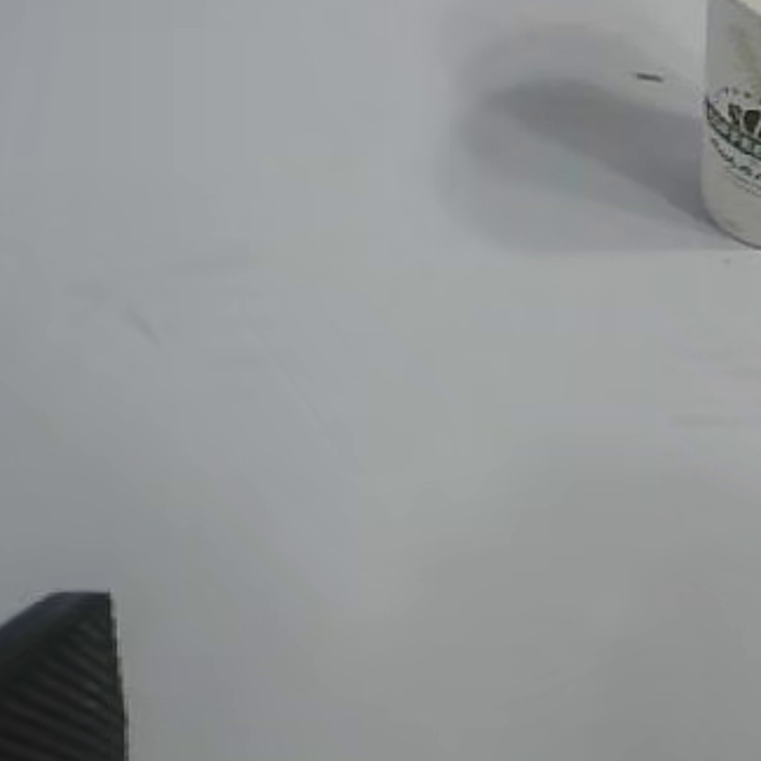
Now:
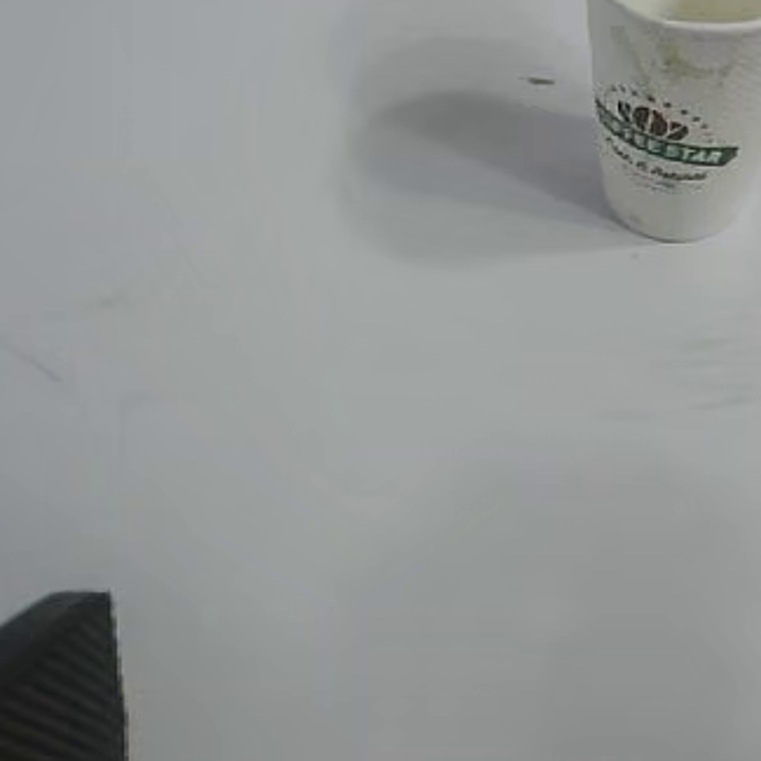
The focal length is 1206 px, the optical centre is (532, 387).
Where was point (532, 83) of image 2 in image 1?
[642, 78]
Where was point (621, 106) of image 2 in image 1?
[731, 108]
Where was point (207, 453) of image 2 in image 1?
[285, 416]
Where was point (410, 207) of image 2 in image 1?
[508, 192]
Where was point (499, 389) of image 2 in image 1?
[580, 382]
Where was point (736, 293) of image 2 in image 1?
out of view
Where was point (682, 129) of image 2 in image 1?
out of view
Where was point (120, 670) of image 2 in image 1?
on the gripper
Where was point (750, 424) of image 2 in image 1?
out of view
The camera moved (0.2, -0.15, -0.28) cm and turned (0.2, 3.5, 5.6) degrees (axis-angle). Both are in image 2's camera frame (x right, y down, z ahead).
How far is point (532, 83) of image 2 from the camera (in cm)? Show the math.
Match in image 1: (642, 78)
Lens distortion: small
With the camera's turn undone = (642, 78) rotated by (-0.2, -3.5, -5.6) degrees = (538, 78)
Disparity in x = 538 - 532 = 6 px, too small to triangulate
Depth ≈ 51.3 cm
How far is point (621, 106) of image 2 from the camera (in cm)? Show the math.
Match in image 1: (731, 108)
Lens distortion: small
With the camera's turn undone = (731, 108) rotated by (-0.2, -3.5, -5.6) degrees = (628, 100)
Disparity in x = 628 - 621 = 7 px, too small to triangulate
Depth ≈ 40.4 cm
